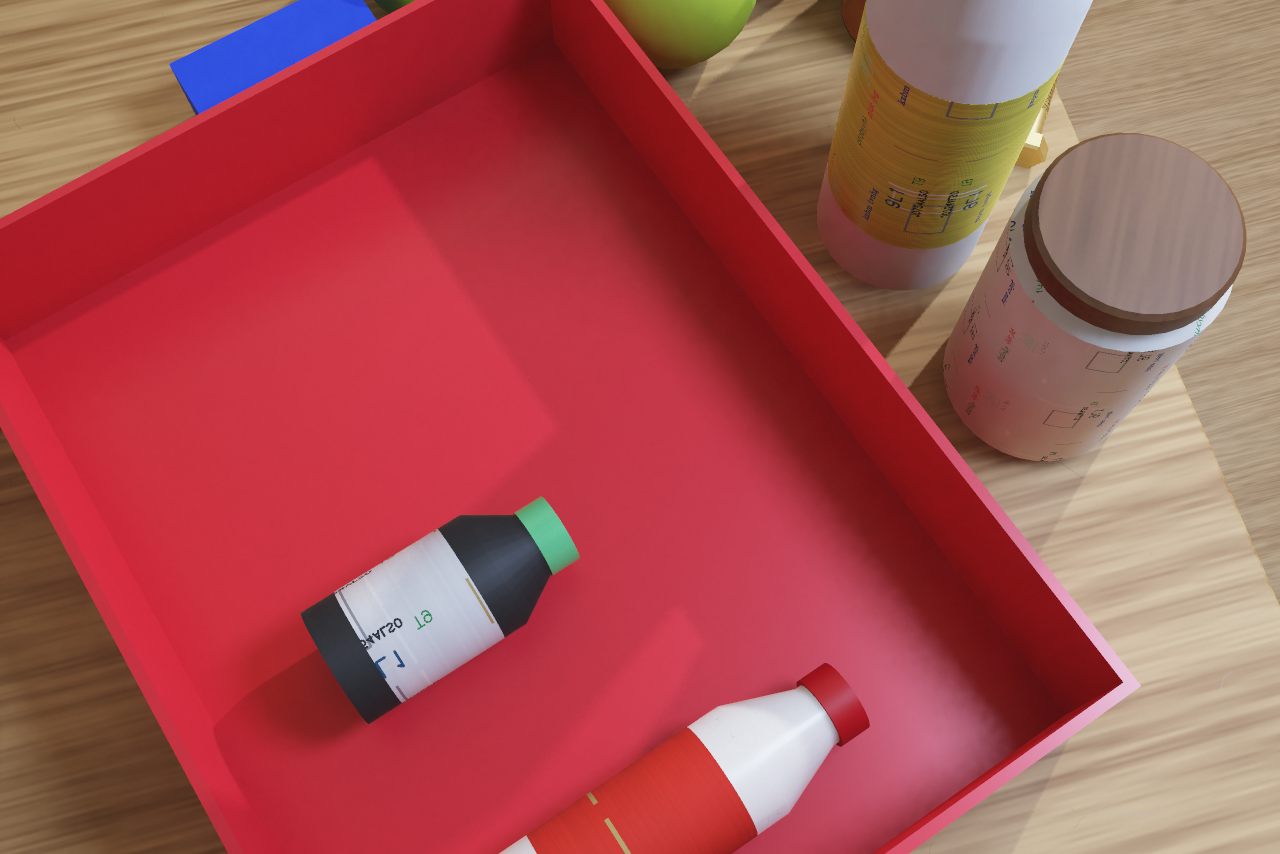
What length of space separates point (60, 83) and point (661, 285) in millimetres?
311

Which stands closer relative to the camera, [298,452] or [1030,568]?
[1030,568]

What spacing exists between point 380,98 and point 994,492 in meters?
0.328

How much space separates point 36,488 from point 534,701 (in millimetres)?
209

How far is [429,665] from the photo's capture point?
53.9 centimetres

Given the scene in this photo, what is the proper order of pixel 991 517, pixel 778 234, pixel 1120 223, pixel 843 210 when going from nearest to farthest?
pixel 1120 223 → pixel 991 517 → pixel 778 234 → pixel 843 210

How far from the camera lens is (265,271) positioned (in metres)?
0.641

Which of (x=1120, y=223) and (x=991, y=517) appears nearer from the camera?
(x=1120, y=223)

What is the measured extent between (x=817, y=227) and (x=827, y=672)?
0.218 metres

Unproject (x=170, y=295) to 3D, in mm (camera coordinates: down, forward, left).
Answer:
(-60, 636, 213)

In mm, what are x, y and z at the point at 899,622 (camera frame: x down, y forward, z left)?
(81, 584, -108)

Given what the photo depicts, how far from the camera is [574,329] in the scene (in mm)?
631

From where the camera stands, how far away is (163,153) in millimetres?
586

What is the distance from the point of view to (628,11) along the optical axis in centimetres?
62.7

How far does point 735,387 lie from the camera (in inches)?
24.45

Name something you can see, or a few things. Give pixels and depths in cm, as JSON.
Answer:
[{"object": "bottle", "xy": [711, 777], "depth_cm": 51.4}]

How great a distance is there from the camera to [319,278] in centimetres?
63.9

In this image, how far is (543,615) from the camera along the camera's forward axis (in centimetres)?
58.5
